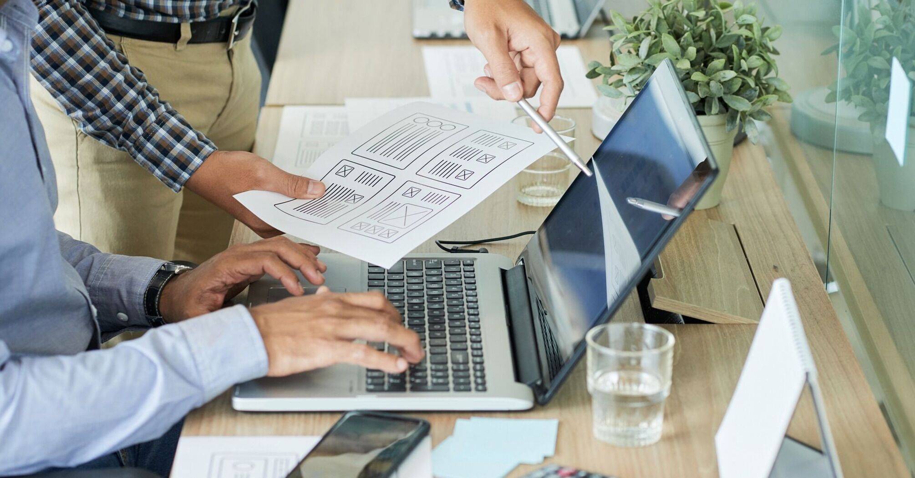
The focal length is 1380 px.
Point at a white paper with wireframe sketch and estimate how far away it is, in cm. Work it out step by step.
Pixel: (402, 181)
Opposite edges: (272, 225), (544, 134)
Apparent size = sqrt((544 - 272)^2 + (225 - 134)^2) = 287 px
Actual size: about 26.5 cm
Distance from the camera = focal length * actual size / apparent size = 1380 * 26.5 / 287 = 127.4 cm
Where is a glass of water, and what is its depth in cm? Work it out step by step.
Pixel: (628, 382)
Opposite edges: (627, 446), (630, 323)
Apparent size = sqrt((630 - 627)^2 + (446 - 323)^2) = 123 px
Actual size: about 9.3 cm
Distance from the camera = focal length * actual size / apparent size = 1380 * 9.3 / 123 = 104.3 cm
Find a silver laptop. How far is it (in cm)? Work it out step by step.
Pixel: (521, 295)
Opposite edges: (236, 409), (708, 152)
Apparent size = sqrt((708 - 236)^2 + (409 - 152)^2) = 537 px
Actual size: about 44.3 cm
Distance from the camera = focal length * actual size / apparent size = 1380 * 44.3 / 537 = 113.8 cm
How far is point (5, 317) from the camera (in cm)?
108.2
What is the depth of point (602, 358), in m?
1.040
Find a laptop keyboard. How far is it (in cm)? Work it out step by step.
Pixel: (434, 325)
Opposite edges: (424, 259), (442, 391)
Apparent size = sqrt((442 - 424)^2 + (391 - 259)^2) = 133 px
Actual size: about 11.3 cm
Distance from the camera = focal length * actual size / apparent size = 1380 * 11.3 / 133 = 117.2 cm
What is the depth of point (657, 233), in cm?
103.5
